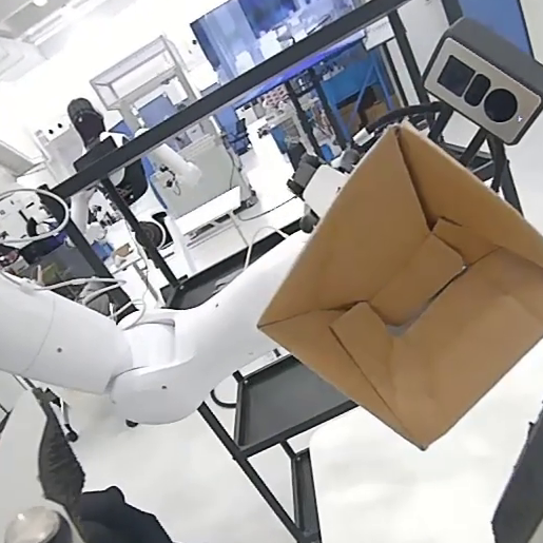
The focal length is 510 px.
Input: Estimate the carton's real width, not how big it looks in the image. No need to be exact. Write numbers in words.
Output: nine centimetres
